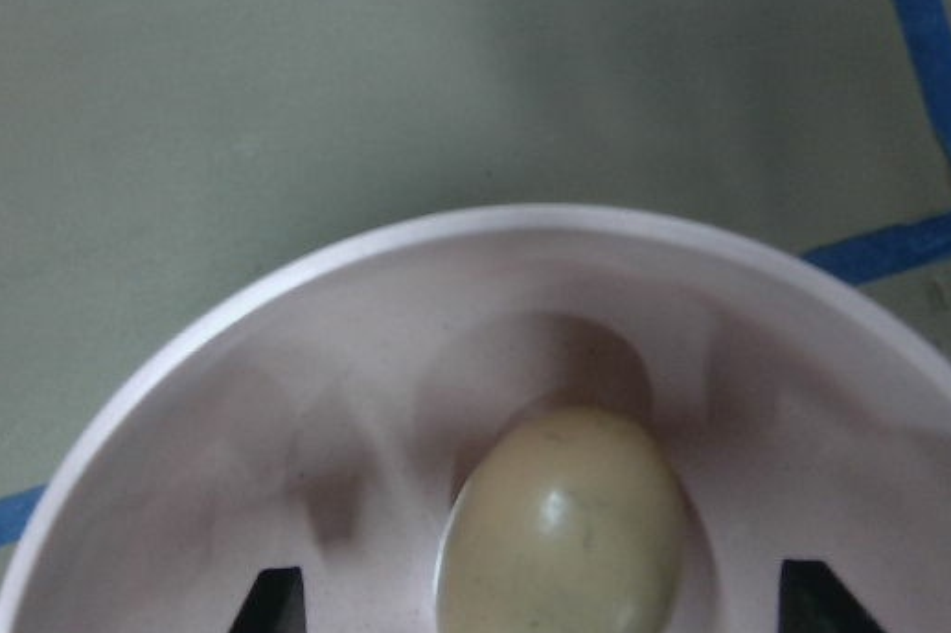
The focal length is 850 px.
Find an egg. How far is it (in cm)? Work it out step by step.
Location: (561, 551)
Endpoints: (440, 557), (678, 577)
Span in the image = √((678 − 440)² + (577 − 557)²) = 239 px
Real span ≈ 4.2 cm
Depth = focal length × real span ÷ span in the image = 850 × 4.2 ÷ 239 = 14.9 cm
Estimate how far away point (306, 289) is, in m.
0.116
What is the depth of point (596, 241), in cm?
11.9
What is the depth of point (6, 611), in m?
0.110
